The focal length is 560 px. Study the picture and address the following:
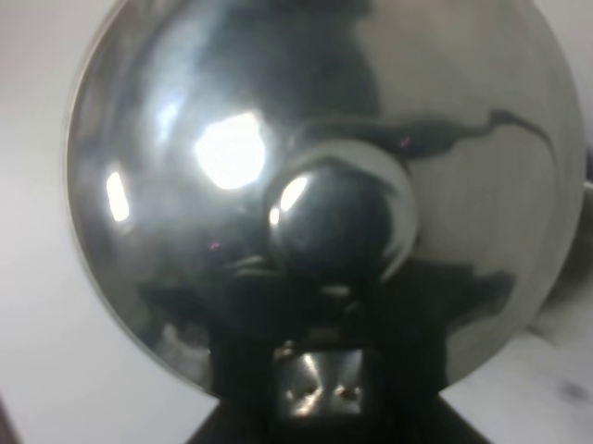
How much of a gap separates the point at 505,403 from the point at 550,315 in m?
0.05

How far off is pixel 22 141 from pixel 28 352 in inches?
3.71

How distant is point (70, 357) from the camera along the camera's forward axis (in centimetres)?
25.6

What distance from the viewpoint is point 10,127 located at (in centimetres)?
24.0

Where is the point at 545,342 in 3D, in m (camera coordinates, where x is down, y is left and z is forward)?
(0.056, -0.116, 0.267)

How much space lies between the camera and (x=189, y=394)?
10.26 inches

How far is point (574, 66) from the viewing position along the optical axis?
0.819ft

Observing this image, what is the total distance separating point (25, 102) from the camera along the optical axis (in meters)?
0.24

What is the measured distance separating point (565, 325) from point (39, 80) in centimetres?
25.8

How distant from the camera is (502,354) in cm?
26.7

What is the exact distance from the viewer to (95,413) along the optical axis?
259 millimetres

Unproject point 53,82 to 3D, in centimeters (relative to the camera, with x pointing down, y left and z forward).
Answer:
(-5.9, 10.3, 23.9)

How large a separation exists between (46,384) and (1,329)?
3.2cm

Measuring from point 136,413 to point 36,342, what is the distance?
5.5cm

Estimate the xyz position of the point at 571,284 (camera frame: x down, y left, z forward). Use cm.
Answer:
(2.8, -12.6, 26.3)

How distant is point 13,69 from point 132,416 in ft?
0.53

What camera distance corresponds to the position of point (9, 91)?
0.24 metres

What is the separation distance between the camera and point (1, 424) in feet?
0.84
